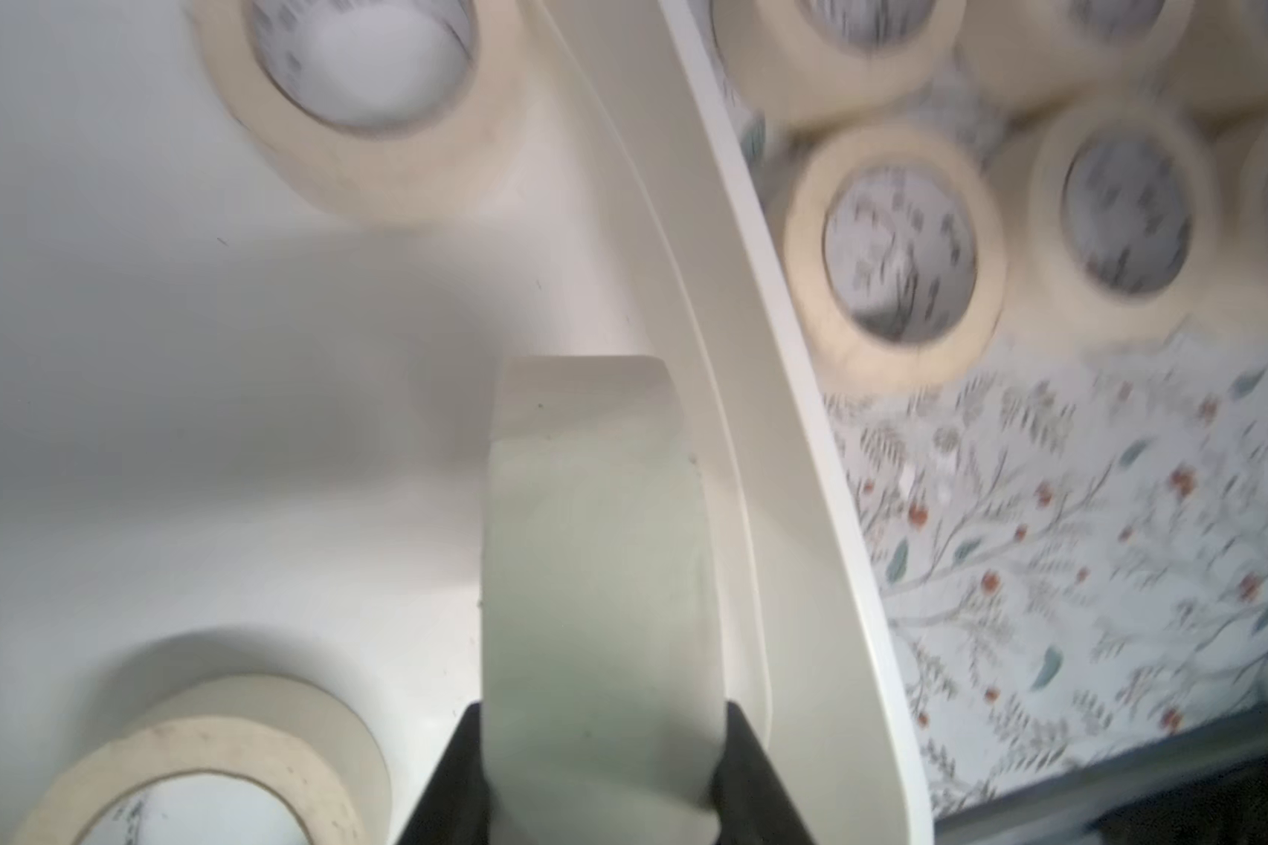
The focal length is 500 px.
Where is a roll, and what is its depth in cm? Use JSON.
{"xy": [883, 218], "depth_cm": 26.1}
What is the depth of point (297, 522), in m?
0.21
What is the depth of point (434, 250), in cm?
22.3
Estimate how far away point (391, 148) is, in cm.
18.7
